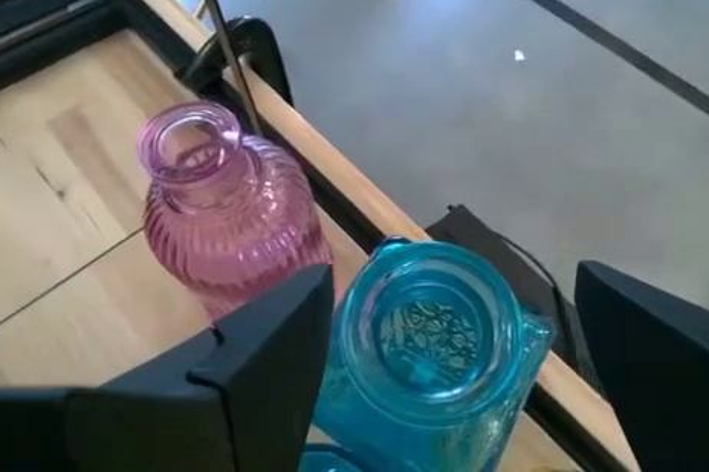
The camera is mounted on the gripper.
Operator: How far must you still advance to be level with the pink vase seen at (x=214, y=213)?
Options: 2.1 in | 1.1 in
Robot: 2.1 in
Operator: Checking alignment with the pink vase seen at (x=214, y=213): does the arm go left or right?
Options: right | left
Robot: left
